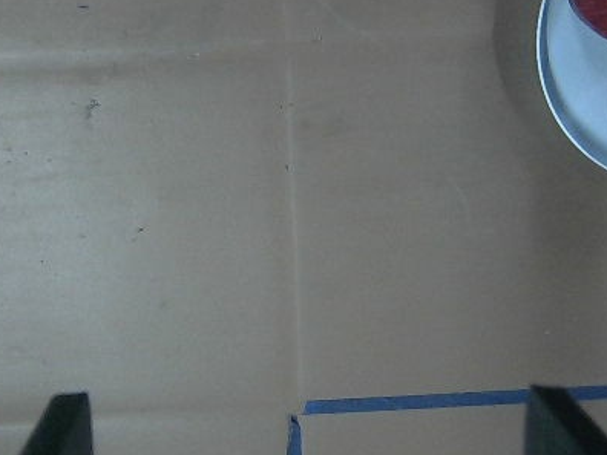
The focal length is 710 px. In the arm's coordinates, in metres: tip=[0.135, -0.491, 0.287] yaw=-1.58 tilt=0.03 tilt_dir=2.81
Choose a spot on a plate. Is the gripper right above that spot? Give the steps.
Plate: at (583, 69)
Where the gripper would land: (276, 186)
Error right in the picture: about 0.186 m
Error up in the picture: about 0.071 m
Picture right, in the arm's axes = (cos(yaw), sin(yaw)) = (cos(-1.58), sin(-1.58)) = (-0.009, -1.000)
Picture up, in the arm's axes = (-sin(yaw), cos(yaw)) = (1.000, -0.009)
Move = error right * picture right + error up * picture up = 0.186 * (-0.009, -1.000) + 0.071 * (1.000, -0.009) = (0.069, -0.187) m
Target = tip + move = (0.135, -0.491) + (0.069, -0.187) = (0.204, -0.678) m
Distance to move = sqrt(0.069^2 + (-0.187)^2) = 0.199 m
Lined up (within 0.02 m)? 0.199 >= 0.02, so no
